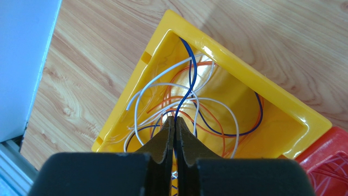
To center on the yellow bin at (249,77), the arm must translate right.
